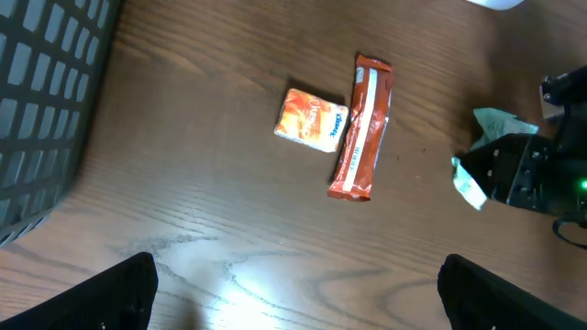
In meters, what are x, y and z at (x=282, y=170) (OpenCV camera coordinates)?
(-0.016, 0.006, 0.363)

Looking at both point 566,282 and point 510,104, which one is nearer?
point 510,104

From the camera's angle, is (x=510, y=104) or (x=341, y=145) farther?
(x=510, y=104)

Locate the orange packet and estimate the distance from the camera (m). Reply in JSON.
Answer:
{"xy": [312, 119], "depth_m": 0.333}

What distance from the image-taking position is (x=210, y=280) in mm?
359

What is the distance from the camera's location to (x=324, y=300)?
38.0 centimetres

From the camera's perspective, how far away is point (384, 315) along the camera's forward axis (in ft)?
1.29

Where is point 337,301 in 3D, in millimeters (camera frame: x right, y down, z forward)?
(53, 175, 383)

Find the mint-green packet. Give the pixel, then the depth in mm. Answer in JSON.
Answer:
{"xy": [491, 124], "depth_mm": 377}

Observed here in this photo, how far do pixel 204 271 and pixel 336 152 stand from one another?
21.5 centimetres

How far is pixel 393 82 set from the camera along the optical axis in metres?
0.38

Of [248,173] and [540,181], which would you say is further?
[248,173]

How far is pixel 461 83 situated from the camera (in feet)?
1.28

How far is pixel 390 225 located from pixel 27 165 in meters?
0.38

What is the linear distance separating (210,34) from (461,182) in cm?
35.7

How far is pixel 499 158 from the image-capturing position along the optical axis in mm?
283

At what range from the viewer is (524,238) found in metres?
0.42

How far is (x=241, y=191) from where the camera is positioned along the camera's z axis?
0.36m

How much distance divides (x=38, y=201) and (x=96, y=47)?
15.9 centimetres

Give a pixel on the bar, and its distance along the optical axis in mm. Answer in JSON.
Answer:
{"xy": [363, 129], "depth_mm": 346}
